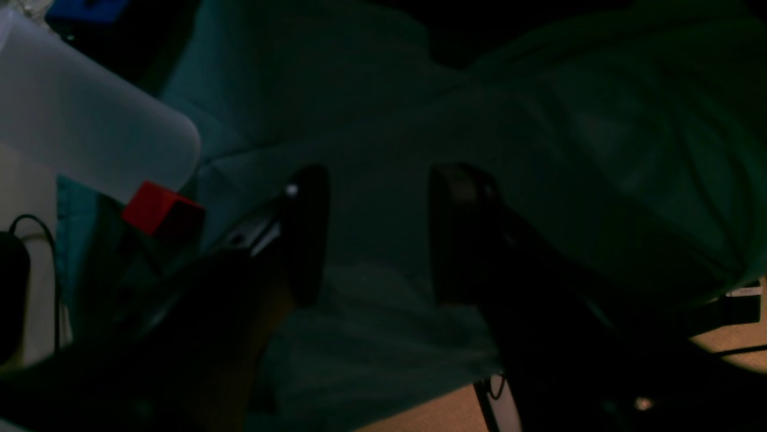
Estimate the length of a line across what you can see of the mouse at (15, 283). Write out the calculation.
Actual size: about 8.8 cm
Edge pixels: (15, 236), (15, 353)
Size in the image = 353 - 236 = 117 px
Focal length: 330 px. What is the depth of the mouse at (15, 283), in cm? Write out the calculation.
Depth = focal length * actual size / size in the image = 330 * 8.8 / 117 = 24.8 cm
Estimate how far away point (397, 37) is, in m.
0.262
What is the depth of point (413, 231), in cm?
22.3
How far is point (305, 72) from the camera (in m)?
0.266
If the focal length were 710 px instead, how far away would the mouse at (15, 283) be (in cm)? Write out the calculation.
Depth = focal length * actual size / size in the image = 710 * 8.8 / 117 = 53.4 cm
